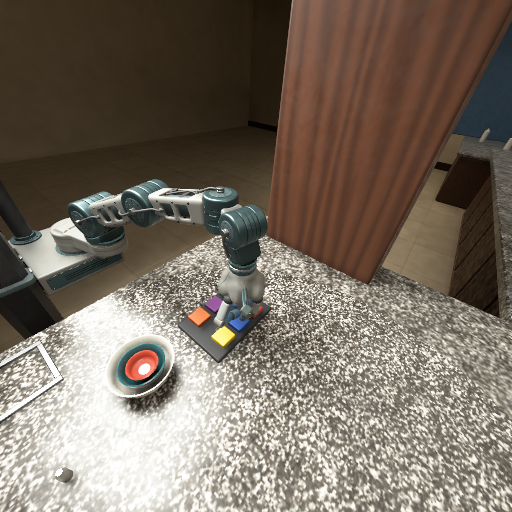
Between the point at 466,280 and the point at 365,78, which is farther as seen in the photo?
the point at 466,280

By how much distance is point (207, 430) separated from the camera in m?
0.459

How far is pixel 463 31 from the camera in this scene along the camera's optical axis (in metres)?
0.440

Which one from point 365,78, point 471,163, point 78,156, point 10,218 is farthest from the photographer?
point 78,156

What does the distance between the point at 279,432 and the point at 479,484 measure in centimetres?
36.5

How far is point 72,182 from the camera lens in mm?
3402

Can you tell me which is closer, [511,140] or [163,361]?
[163,361]

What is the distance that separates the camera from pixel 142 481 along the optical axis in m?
0.397

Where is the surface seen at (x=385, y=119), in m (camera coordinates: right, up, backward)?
(0.316, 0.333, -0.573)

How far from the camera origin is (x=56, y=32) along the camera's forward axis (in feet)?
11.959

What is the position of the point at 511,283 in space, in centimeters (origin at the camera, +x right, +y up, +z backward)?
(96.8, -10.4, -88.8)

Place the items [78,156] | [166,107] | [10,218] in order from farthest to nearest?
[166,107], [78,156], [10,218]

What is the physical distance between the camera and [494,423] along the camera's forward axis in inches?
19.78

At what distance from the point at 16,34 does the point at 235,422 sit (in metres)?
5.672

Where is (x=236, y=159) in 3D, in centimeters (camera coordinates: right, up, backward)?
(-39.7, 196.6, -477.8)

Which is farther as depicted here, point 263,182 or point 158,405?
point 263,182

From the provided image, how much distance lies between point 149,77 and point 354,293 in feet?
20.317

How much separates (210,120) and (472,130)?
5974 mm

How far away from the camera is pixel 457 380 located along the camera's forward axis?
57.0 centimetres

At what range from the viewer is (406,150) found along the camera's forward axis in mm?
575

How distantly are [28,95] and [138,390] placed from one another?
541.9 cm

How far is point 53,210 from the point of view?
276.5 cm

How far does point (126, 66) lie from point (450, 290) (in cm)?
626.1
